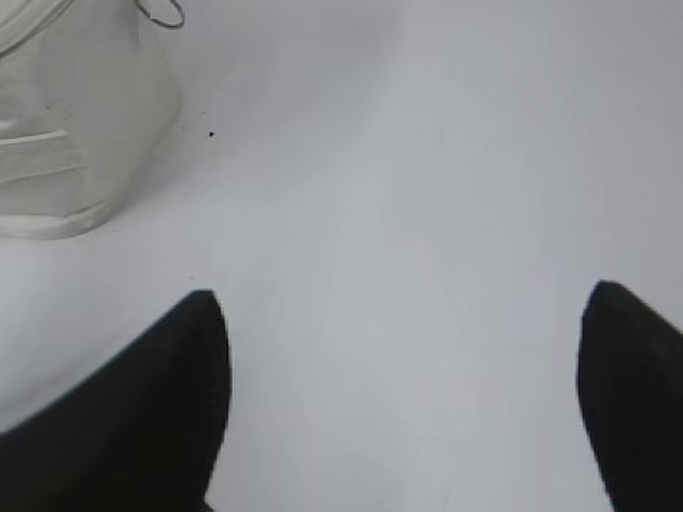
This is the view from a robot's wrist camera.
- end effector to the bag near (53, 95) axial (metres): 0.22
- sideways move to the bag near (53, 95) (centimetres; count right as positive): -16
